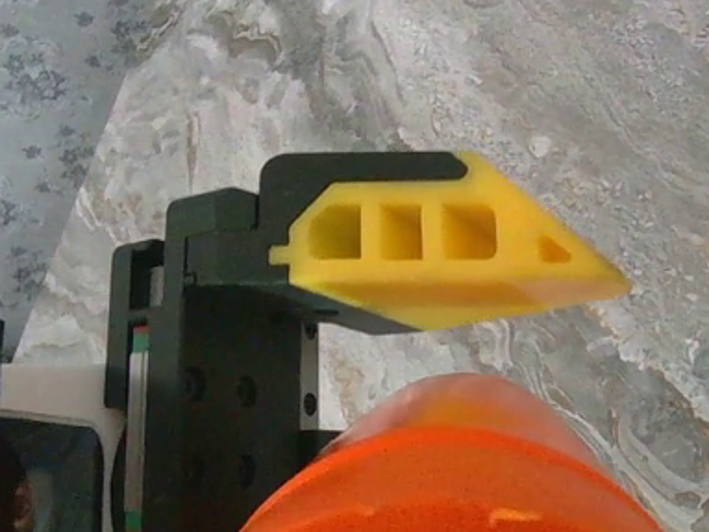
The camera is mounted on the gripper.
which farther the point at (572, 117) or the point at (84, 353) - The point at (84, 353)
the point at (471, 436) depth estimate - 2.6 inches
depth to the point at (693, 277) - 10.7 inches
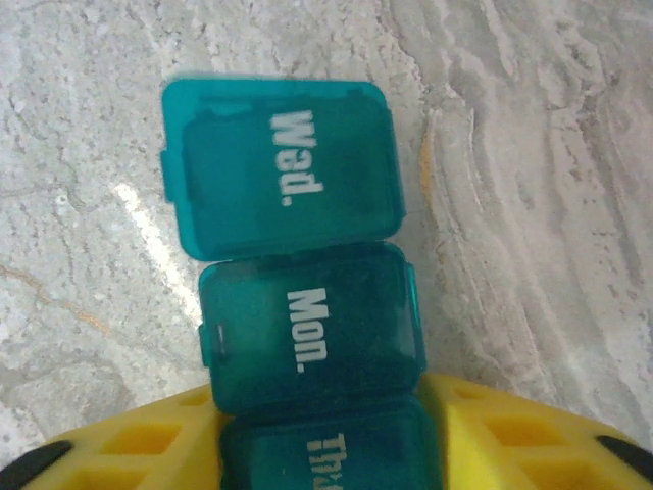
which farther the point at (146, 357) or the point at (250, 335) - The point at (146, 357)
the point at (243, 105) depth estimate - 2.6 inches
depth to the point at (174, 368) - 4.0 inches
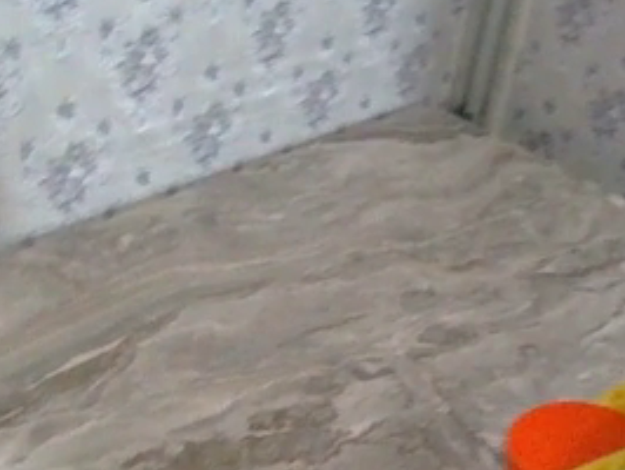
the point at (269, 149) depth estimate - 29.0 inches
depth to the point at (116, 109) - 24.0 inches
